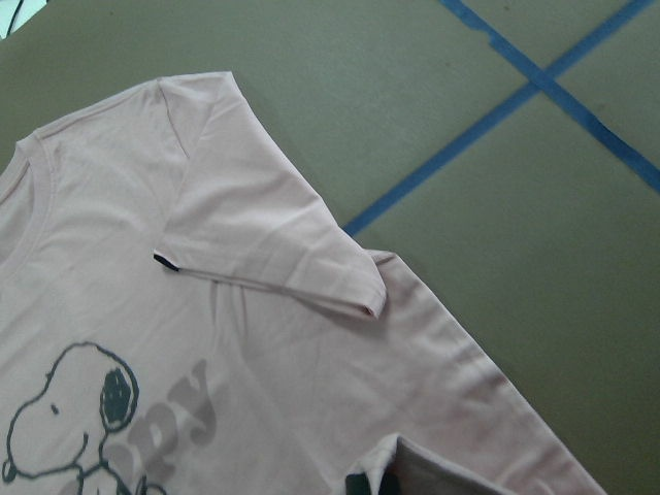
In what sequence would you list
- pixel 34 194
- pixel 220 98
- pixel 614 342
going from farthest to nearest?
pixel 34 194 → pixel 220 98 → pixel 614 342

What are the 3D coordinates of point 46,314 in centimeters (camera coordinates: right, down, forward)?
(-21.8, 5.2, 36.4)

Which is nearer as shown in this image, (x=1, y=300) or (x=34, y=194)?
(x=1, y=300)

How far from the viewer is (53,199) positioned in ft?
1.304

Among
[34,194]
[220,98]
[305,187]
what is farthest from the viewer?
[34,194]

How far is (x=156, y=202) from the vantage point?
36.6 cm

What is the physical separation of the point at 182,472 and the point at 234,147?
8.80 inches

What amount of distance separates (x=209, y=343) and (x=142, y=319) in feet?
0.190

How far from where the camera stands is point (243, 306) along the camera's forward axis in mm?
319

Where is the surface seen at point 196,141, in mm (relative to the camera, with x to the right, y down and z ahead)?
(-105, -81, 370)

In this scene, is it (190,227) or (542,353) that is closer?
(542,353)

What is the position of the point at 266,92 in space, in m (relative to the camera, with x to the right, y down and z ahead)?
(-0.050, -0.119, 0.370)

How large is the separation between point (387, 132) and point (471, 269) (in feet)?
0.368

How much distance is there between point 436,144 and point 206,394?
0.222 m

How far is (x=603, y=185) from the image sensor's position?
279 mm

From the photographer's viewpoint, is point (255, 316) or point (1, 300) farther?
point (1, 300)

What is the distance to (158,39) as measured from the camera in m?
0.422

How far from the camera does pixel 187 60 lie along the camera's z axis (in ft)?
1.324

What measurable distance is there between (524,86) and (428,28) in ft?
0.276

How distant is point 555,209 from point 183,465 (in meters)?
0.277

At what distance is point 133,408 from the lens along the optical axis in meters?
0.319

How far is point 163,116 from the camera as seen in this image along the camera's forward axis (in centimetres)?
38.9

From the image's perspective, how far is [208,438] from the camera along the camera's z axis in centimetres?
30.0
